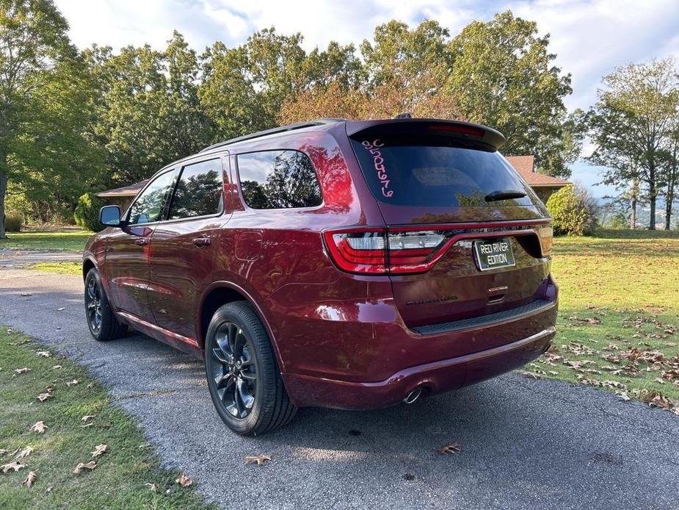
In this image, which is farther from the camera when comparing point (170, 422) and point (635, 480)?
point (170, 422)

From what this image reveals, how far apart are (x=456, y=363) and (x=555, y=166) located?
42.0 meters

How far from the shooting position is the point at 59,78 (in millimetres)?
25891

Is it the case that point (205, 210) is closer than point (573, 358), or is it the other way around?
point (205, 210)

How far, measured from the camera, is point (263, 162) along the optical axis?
2875mm

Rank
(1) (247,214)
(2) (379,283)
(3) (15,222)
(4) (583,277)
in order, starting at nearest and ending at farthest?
1. (2) (379,283)
2. (1) (247,214)
3. (4) (583,277)
4. (3) (15,222)

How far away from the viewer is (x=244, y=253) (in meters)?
2.66

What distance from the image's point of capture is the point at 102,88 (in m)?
38.2

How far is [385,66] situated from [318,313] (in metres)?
33.6

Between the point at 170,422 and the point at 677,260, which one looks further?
the point at 677,260

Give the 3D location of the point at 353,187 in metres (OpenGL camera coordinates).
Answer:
(0.07, 0.35, -2.27)

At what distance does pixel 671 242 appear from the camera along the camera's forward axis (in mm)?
20594

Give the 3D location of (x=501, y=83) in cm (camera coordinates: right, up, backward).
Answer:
(1267, 1339, -3403)

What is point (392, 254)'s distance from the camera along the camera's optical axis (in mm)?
2139

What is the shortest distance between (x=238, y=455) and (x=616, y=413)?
8.83 feet

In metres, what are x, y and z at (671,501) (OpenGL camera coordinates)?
(1.69, -1.25, -2.21)

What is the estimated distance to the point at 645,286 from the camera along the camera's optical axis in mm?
9148

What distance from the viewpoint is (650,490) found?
7.52 feet

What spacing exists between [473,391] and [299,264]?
2073mm

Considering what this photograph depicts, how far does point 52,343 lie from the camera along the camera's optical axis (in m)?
4.95

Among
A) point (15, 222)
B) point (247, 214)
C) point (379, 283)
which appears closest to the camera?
point (379, 283)

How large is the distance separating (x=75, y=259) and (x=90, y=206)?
50.3 feet

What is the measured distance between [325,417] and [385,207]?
171cm
